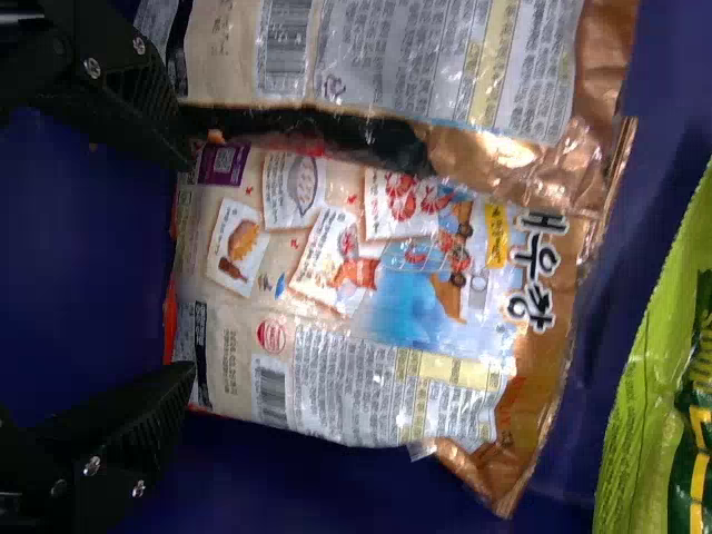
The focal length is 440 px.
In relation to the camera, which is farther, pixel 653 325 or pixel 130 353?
pixel 130 353

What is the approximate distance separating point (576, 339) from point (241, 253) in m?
0.158

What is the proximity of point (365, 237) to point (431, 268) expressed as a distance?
0.030 meters

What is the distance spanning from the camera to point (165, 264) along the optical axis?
0.836 feet

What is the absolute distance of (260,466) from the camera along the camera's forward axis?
0.688ft

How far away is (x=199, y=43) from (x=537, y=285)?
6.22 inches

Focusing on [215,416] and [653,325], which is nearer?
[653,325]

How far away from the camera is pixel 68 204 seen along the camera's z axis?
7.76 inches

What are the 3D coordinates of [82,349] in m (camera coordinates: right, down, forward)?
(-0.139, 0.043, 0.217)

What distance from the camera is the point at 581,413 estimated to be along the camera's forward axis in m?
0.202

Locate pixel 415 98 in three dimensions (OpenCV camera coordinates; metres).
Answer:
(0.018, -0.055, 0.145)

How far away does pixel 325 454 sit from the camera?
8.73 inches

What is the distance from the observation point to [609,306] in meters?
0.192

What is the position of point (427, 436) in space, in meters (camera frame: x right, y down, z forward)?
(0.027, 0.070, 0.176)

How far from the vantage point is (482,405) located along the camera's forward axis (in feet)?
0.559

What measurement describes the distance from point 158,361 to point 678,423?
10.20 inches

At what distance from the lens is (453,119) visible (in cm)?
14.4

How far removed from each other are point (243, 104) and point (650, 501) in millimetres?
211

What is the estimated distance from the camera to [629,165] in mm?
181

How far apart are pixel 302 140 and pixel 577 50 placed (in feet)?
0.331
